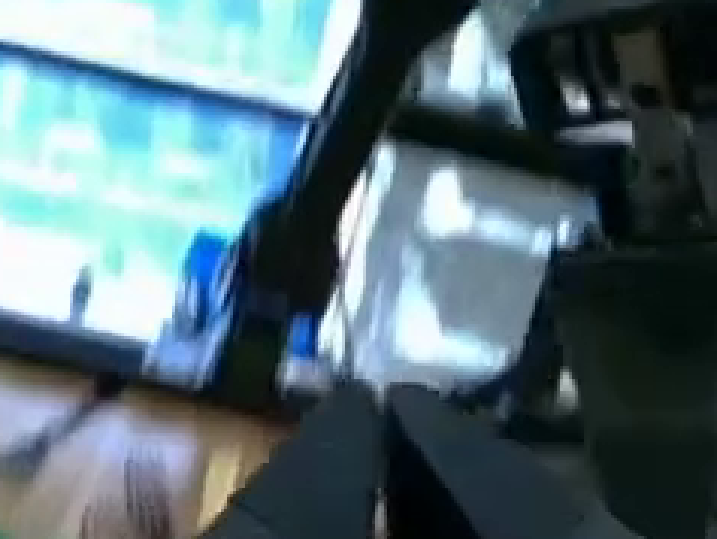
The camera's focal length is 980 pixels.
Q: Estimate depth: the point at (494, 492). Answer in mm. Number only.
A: 79
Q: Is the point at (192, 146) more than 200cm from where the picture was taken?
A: yes
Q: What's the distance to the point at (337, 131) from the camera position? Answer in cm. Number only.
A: 66.5
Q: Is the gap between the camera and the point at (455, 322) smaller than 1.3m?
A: no
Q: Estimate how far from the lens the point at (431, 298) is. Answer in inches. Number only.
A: 111.8
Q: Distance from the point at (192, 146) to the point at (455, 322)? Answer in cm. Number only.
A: 124.3
